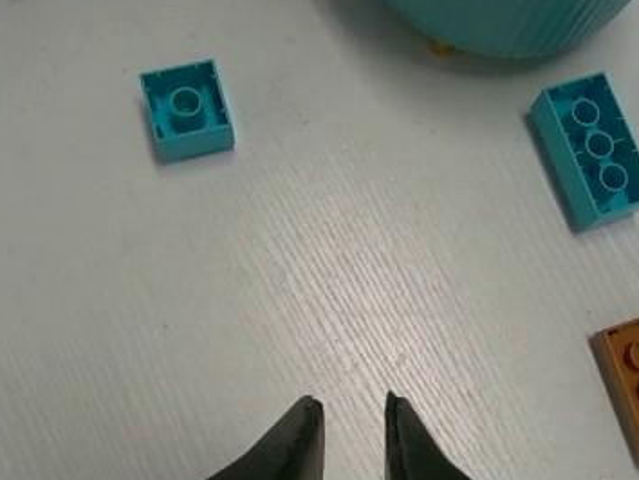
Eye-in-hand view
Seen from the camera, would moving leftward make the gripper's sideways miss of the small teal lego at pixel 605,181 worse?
yes

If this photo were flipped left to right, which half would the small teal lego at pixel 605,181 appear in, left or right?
left

